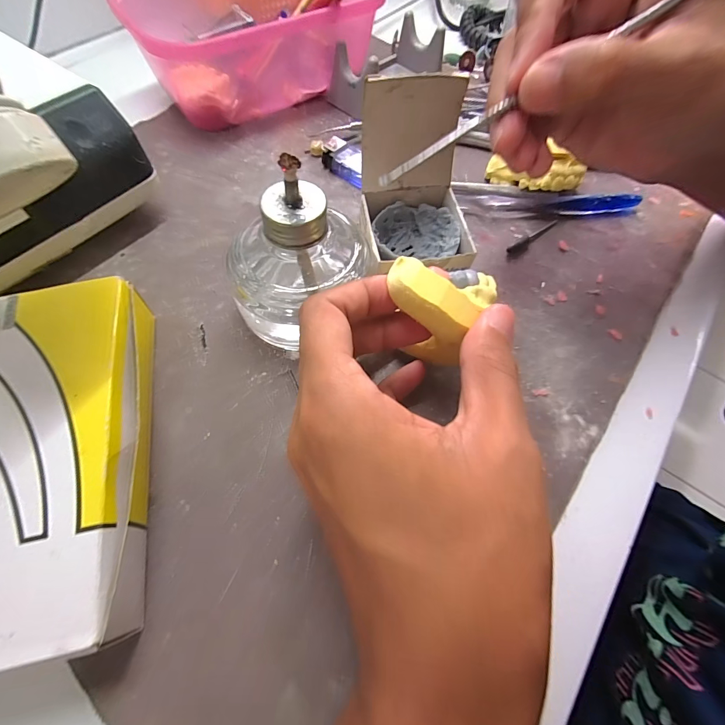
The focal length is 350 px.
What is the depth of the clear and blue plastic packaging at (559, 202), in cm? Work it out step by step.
Edge pixels: (456, 197), (636, 209)
True size ≈ 12.7 cm
Apparent size = √((636 - 456)² + (209 - 197)²) = 180 px
Distance = focal length · true size / apparent size = 350 · 12.7 / 180 = 24.7 cm
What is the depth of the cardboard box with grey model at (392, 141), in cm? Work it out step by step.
Edge pixels: (421, 74), (430, 265)
True size ≈ 10.4 cm
Apparent size = √((430 - 421)² + (265 - 74)²) = 191 px
Distance = focal length · true size / apparent size = 350 · 10.4 / 191 = 19.1 cm
